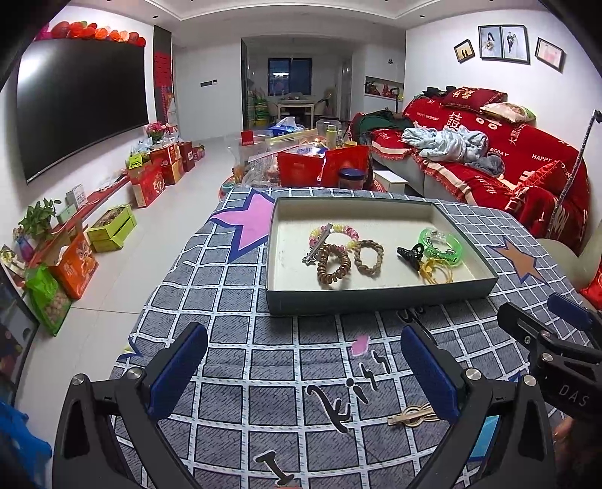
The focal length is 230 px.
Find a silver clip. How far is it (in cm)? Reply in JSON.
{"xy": [310, 258], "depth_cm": 28.7}
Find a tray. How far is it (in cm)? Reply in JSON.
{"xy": [394, 223], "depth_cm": 37.3}
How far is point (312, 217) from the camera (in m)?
0.38
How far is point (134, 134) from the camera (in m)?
1.88
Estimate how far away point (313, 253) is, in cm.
28.9
